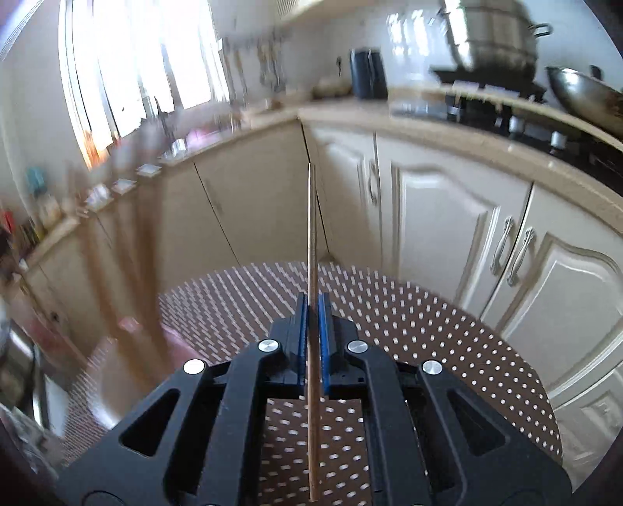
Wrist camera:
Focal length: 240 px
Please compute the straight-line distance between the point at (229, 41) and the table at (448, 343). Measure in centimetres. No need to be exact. The straight-line distance between the point at (229, 41) and the table at (448, 343) is 158 cm.
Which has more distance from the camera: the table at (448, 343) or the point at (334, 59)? Comparing the point at (334, 59) with the table at (448, 343), the object at greater depth is the point at (334, 59).
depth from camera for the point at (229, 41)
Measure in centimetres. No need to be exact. The range from the camera to the point at (229, 41) is 96 cm.
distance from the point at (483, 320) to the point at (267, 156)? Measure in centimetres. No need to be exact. distance from the point at (483, 320) to the point at (267, 156) is roughly 90 cm
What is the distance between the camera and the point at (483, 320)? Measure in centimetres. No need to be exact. From the lens, the point at (483, 320) is about 48 cm away.
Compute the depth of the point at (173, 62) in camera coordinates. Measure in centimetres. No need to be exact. The distance from the camera to the point at (173, 62) comes out to 94 cm.
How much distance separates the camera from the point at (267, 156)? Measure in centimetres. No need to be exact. The depth of the point at (267, 156) is 87 cm.
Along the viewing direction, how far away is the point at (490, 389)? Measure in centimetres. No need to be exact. Relative to the camera, the point at (490, 389) sits at a depth of 13 cm.
